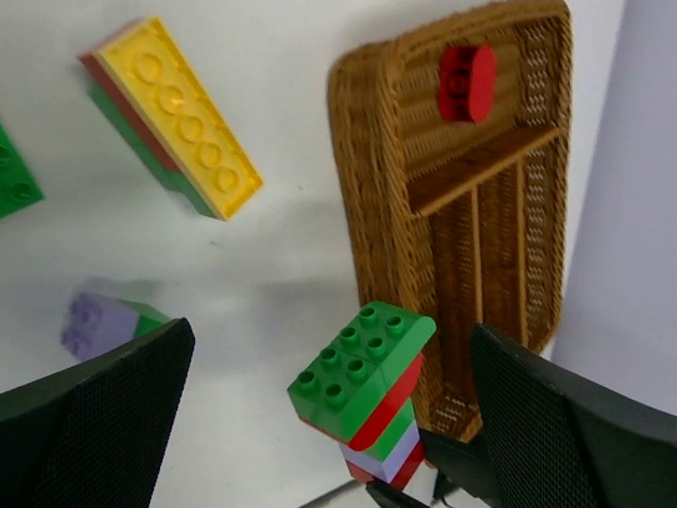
Q1. Does the pale purple brick seen at <102, 323> lie on the left-hand or right-hand side of the gripper? Reply in plain English.
A1. The pale purple brick seen at <102, 323>? left.

Q2. What's the left-right separation from the fingertips to the wicker tray seen at <430, 242>? Reply in plain English.
A2. 83 millimeters right.

Q3. How far forward of the tool tip is the wicker tray seen at <430, 242>, along the tool axis? Reply in plain English.
A3. About 242 millimeters.

Q4. my fingertips and the green brick seen at <339, 390>: how far apart? Reply in plain English.
A4. About 68 millimeters.

Q5. fingertips to the pale purple brick seen at <102, 323>, forward component along the approach axis only? Reply in plain English.
A5. 50 millimeters forward.

